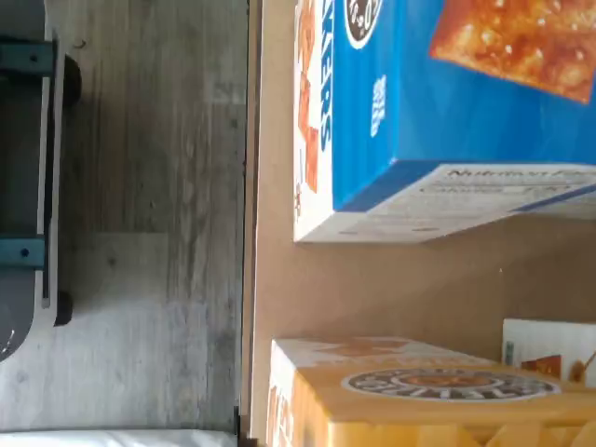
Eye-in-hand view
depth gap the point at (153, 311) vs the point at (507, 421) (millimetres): 899
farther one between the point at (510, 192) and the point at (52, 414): point at (52, 414)
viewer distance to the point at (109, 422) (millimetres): 972
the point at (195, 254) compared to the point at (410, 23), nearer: point at (410, 23)
